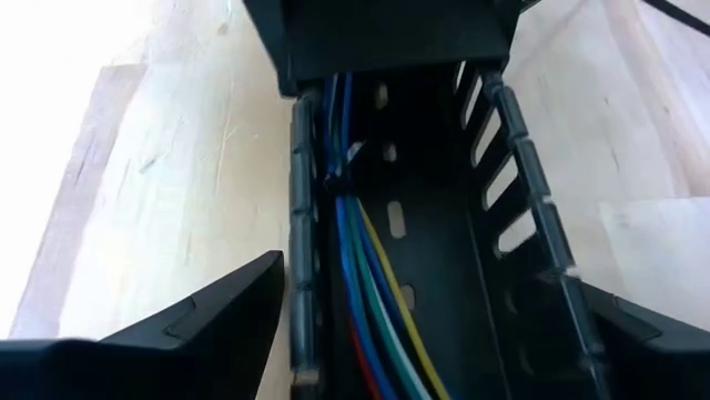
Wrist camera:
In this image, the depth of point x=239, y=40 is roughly 15.1cm.
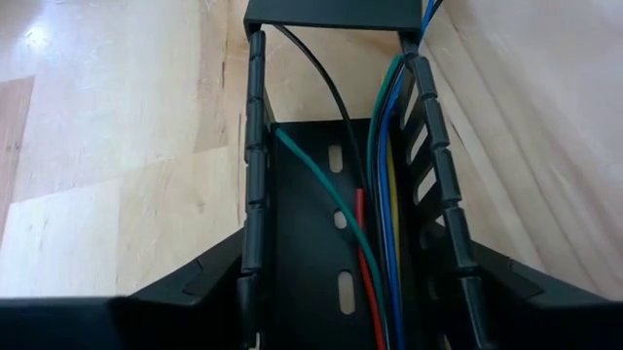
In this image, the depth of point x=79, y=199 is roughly 13.1cm.
